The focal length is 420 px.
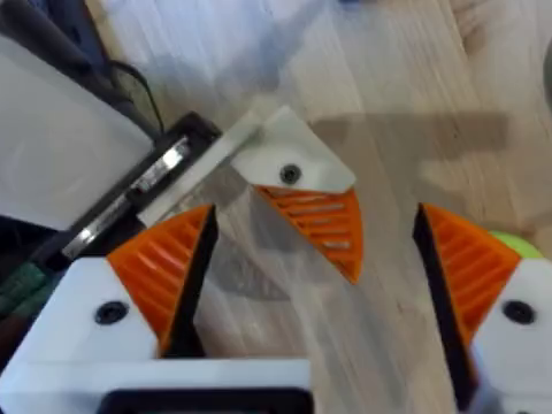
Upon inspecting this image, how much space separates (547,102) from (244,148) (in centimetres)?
27.1

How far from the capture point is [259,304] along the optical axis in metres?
0.41

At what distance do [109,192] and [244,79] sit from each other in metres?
0.21

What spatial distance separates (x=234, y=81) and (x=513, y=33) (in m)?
0.23

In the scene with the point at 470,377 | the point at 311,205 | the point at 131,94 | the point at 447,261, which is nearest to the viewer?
the point at 470,377

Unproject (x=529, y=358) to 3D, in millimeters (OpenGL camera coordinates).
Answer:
(64, -39, -103)

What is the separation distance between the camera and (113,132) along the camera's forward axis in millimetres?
175

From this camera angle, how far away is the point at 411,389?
1.300 feet

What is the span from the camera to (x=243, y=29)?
35.8 centimetres

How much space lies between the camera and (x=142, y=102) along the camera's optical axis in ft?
1.28

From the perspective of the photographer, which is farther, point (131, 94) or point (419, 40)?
point (131, 94)

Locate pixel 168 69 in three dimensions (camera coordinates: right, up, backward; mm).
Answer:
(-94, 122, -378)

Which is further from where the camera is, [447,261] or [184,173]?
[184,173]

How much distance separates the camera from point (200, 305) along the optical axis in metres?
0.42

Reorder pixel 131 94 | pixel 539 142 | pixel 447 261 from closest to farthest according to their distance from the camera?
pixel 447 261 → pixel 539 142 → pixel 131 94

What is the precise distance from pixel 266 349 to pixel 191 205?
158 mm

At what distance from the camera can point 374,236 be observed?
372mm

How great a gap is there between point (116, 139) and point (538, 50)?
0.32 meters

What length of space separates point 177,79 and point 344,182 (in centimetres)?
23.6

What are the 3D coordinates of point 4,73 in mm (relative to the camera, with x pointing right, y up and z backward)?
(-82, 40, -132)

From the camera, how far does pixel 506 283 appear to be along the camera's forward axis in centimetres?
12.8

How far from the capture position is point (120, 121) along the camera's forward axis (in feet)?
0.57
